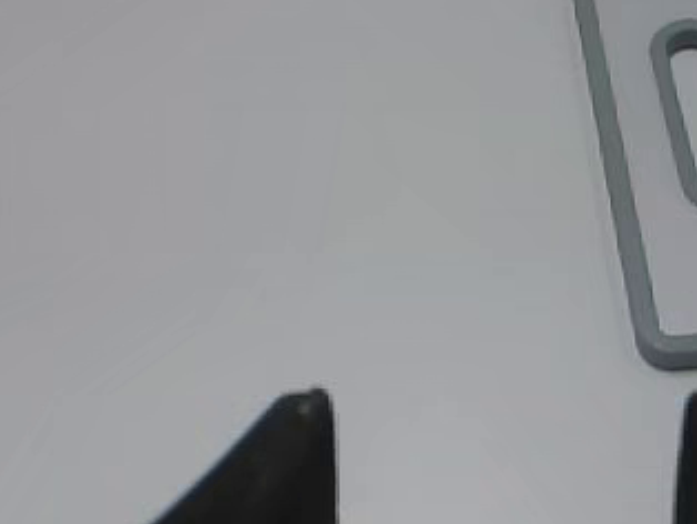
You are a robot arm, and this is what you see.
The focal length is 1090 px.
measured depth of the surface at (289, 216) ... 44.0cm.
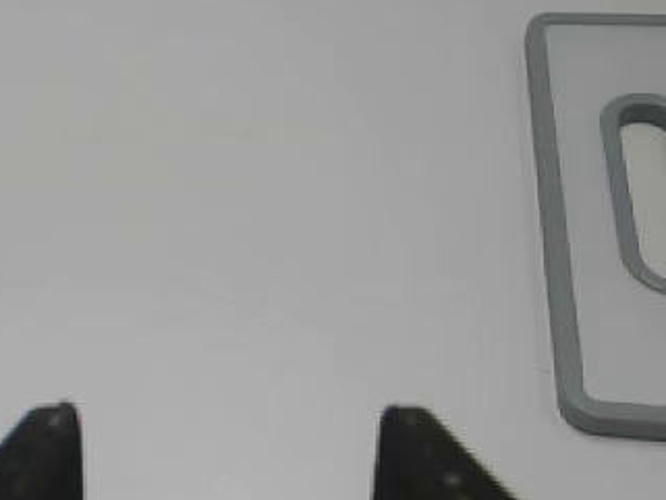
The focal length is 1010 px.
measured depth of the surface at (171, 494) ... 36.4cm.
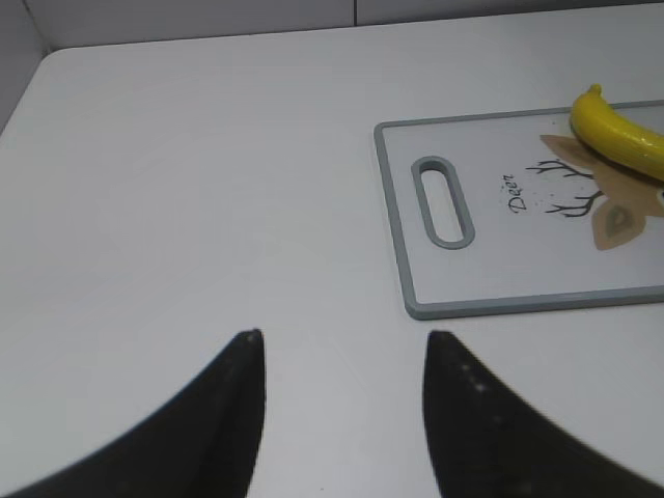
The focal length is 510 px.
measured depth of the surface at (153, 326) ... 38.9cm.
